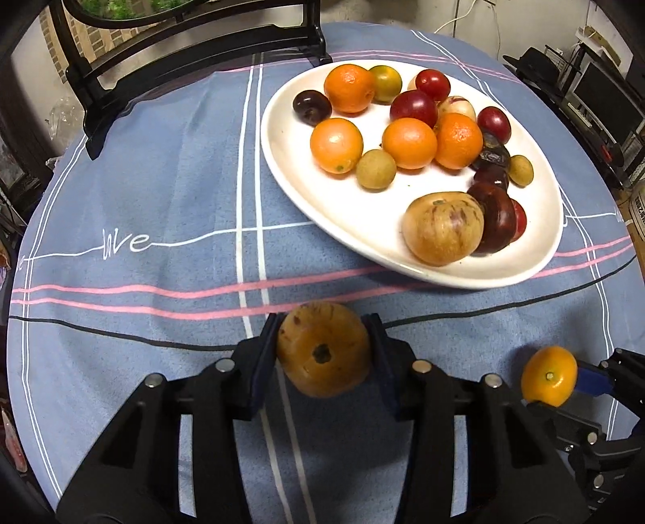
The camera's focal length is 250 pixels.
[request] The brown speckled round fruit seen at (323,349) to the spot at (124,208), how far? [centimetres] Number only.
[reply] 19.9
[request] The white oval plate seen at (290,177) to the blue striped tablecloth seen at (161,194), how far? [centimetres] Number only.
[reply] 12.0
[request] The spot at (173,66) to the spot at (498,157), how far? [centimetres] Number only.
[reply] 40.0
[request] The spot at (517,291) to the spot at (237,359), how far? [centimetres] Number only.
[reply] 17.6
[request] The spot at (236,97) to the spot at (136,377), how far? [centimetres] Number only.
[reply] 28.0
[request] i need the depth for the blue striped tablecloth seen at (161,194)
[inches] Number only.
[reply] 6.6
